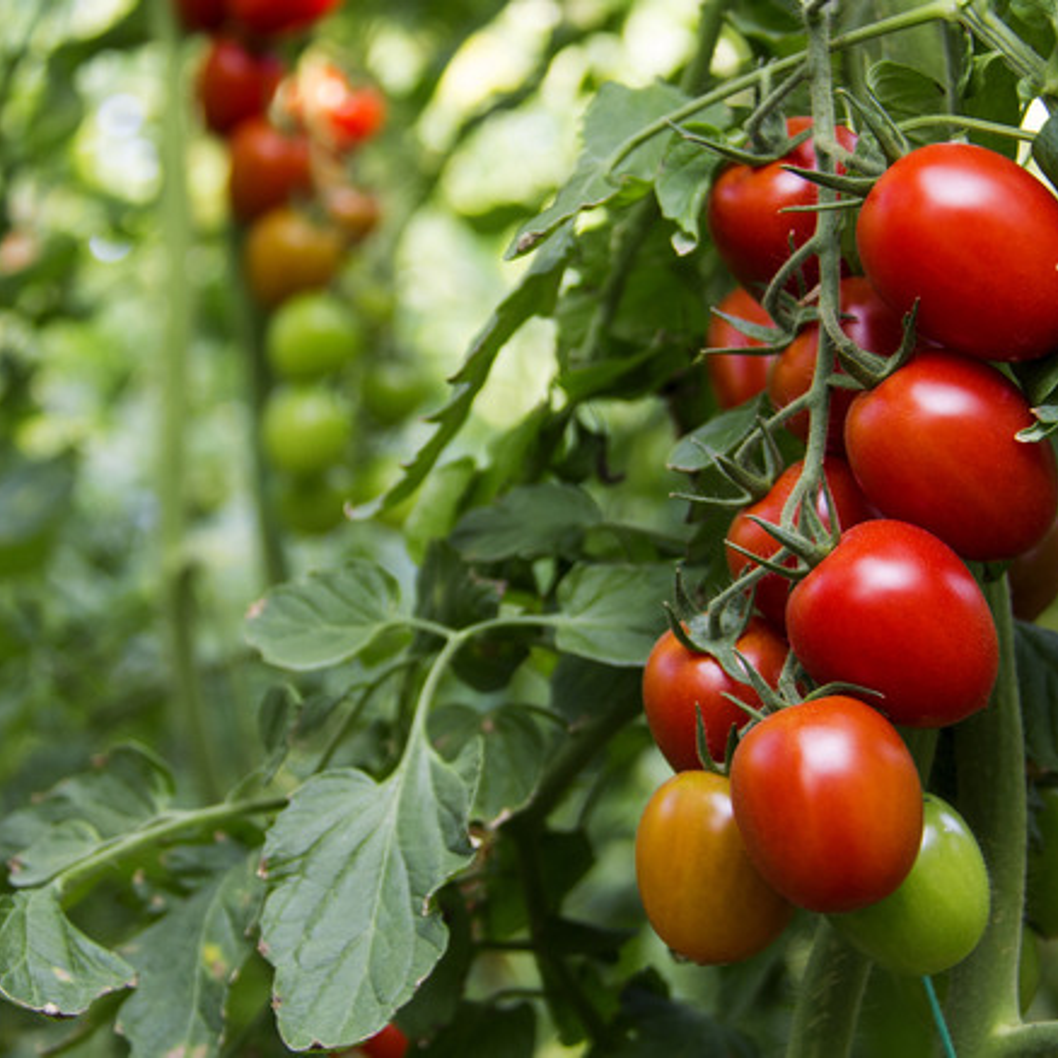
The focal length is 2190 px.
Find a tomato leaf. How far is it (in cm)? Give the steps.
Position in the image: (358, 894)
Opposite edges: (303, 1049), (414, 740)
Apparent size = sqrt((414 - 303)^2 + (1049 - 740)^2) = 328 px
True size: about 7.5 cm
Distance from the camera = focal length * true size / apparent size = 2190 * 7.5 / 328 = 50.1 cm
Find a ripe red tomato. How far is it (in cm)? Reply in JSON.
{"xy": [974, 252], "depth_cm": 45.3}
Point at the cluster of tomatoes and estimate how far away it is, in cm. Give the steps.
Position in the image: (861, 561)
Opposite edges: (766, 945), (933, 148)
Apparent size = sqrt((933 - 766)^2 + (945 - 148)^2) = 814 px
True size: about 17.2 cm
Distance from the camera = focal length * true size / apparent size = 2190 * 17.2 / 814 = 46.3 cm
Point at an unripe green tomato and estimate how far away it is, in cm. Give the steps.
Position in the image: (928, 902)
Opposite edges: (890, 967), (967, 827)
Apparent size = sqrt((967 - 890)^2 + (967 - 827)^2) = 160 px
True size: about 3.4 cm
Distance from the camera = focal length * true size / apparent size = 2190 * 3.4 / 160 = 46.5 cm
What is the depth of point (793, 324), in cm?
49.0
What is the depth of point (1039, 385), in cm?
47.6
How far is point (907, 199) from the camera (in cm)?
46.0
